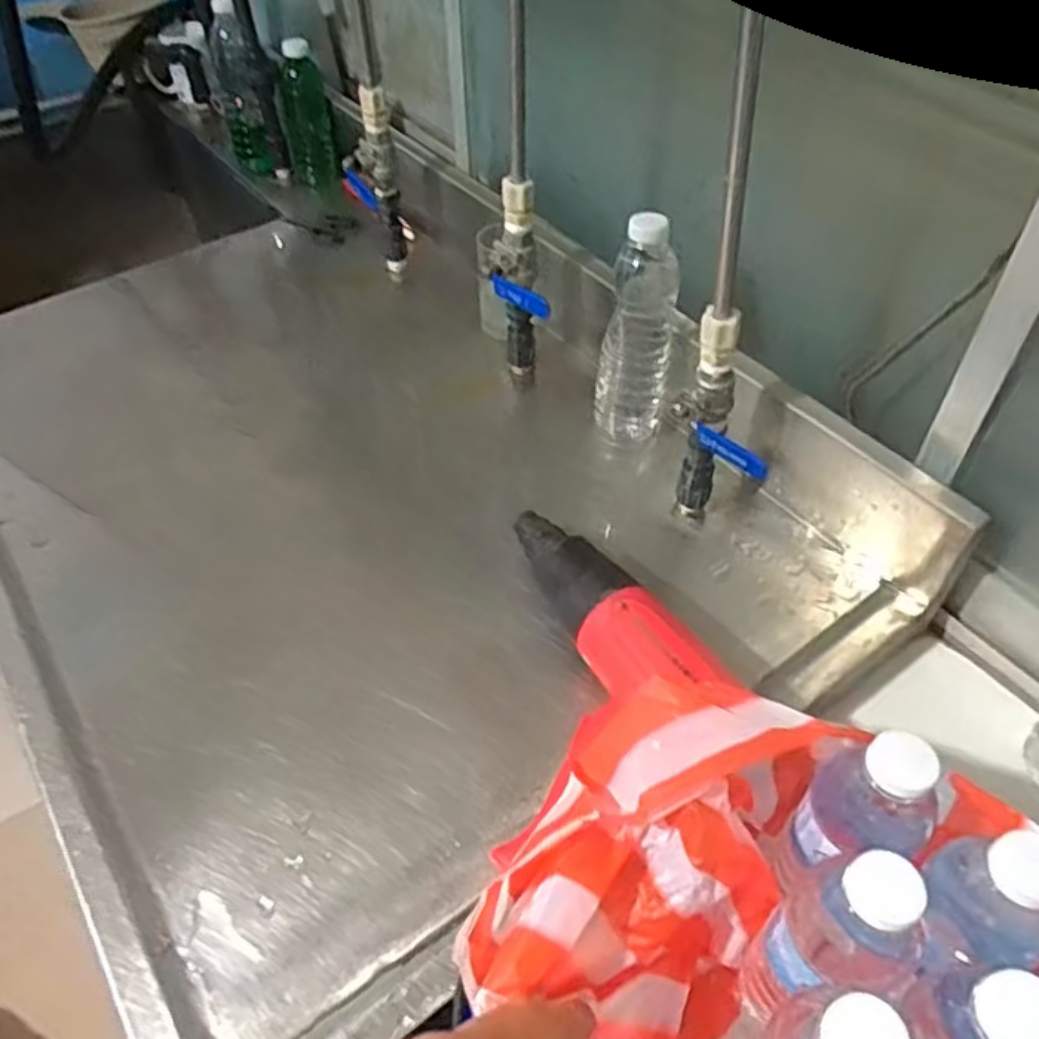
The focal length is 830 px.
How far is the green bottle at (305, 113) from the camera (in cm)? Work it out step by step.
Edge pixels: (295, 36), (320, 190)
Physical span ≈ 21.0 cm
Span in pixels = sqrt((320 - 295)^2 + (190 - 36)^2) = 156 px
Distance = focal length * physical span / span in pixels = 830 * 21.0 / 156 = 111.7 cm
